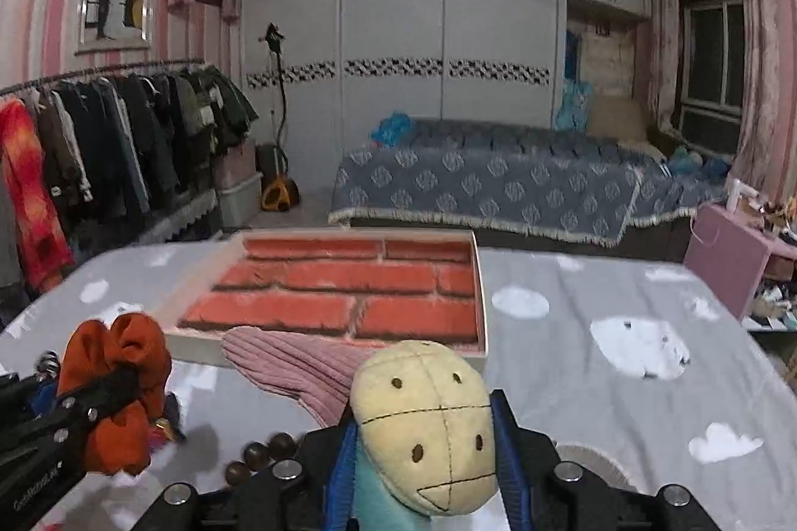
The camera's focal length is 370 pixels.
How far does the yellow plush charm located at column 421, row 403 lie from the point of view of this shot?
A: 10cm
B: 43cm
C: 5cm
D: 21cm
A
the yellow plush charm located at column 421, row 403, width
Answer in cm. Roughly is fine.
4cm
